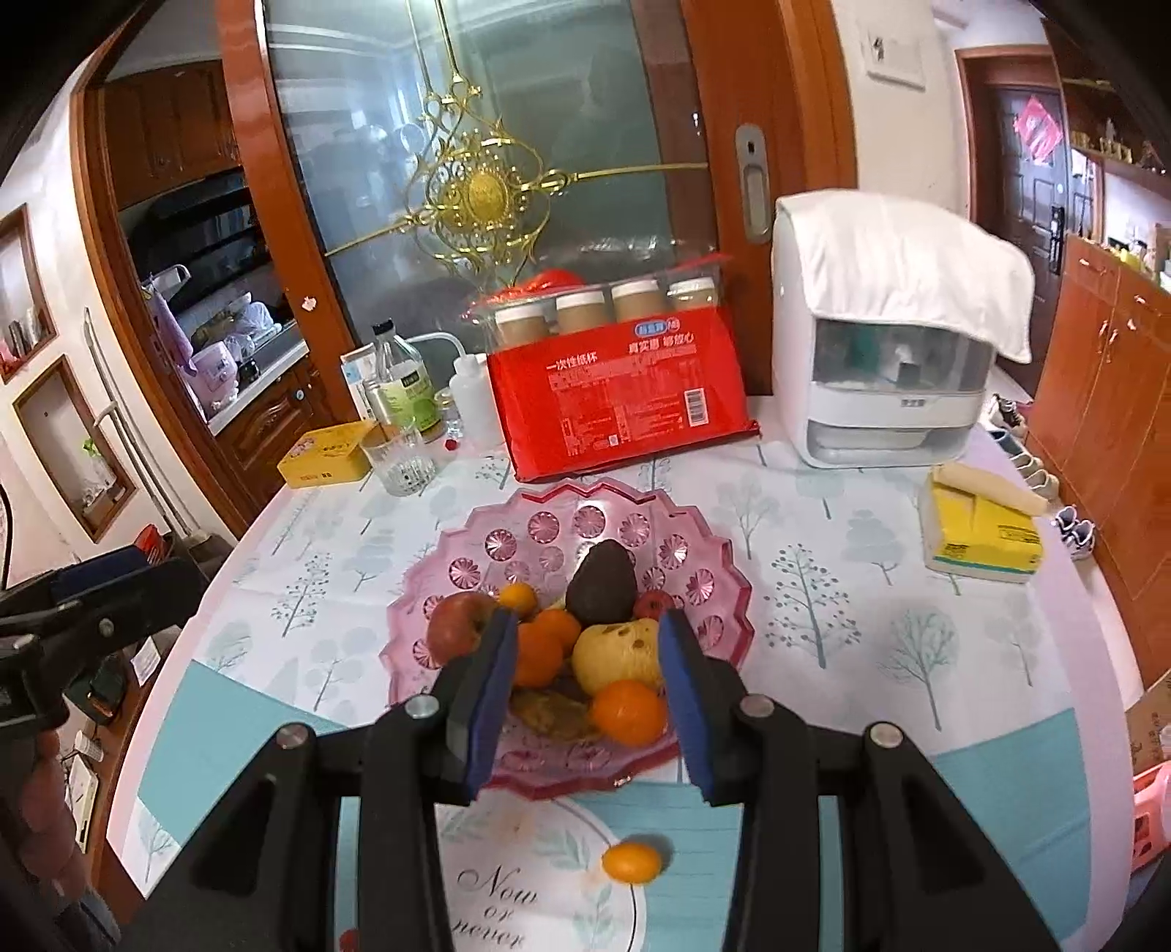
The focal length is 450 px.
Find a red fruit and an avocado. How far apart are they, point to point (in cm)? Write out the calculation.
Red fruit: pixel (644, 606), depth: about 33.2 cm
Avocado: pixel (604, 589), depth: about 33.9 cm
Difference across the image: about 3.3 cm
Depth difference = 33.9 - 33.2 = 0.7 cm
Straight-line distance = sqrt(difference across the image^2 + depth difference^2) = sqrt(3.3^2 + 0.7^2) = 3.4 cm
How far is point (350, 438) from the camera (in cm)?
62.7
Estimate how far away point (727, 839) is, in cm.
22.5
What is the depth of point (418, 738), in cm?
6.7
